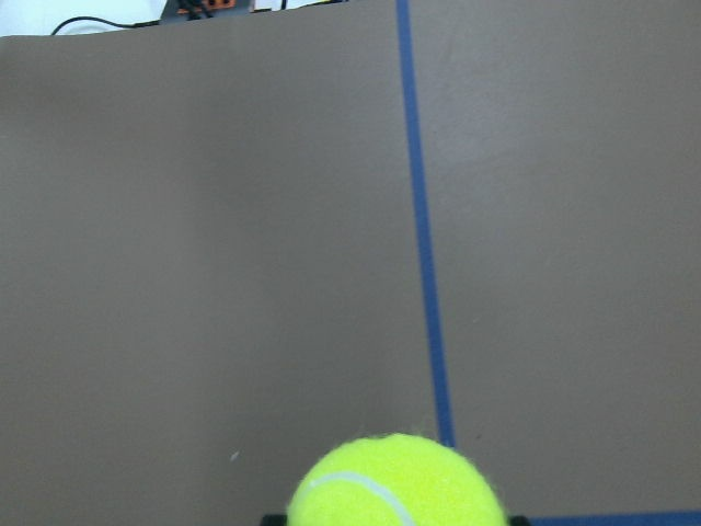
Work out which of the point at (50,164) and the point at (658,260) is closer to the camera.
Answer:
The point at (658,260) is the nearer one.
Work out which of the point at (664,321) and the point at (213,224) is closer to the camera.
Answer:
The point at (664,321) is the nearer one.
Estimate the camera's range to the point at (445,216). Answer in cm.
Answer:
Its depth is about 37.4 cm.
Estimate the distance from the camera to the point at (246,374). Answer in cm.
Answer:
36.9 cm.
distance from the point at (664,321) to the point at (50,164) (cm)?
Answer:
They're about 48.5 cm apart.
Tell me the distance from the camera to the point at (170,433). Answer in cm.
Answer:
That's 36.8 cm.
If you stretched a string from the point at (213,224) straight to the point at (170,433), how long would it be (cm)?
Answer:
Around 15.8 cm.
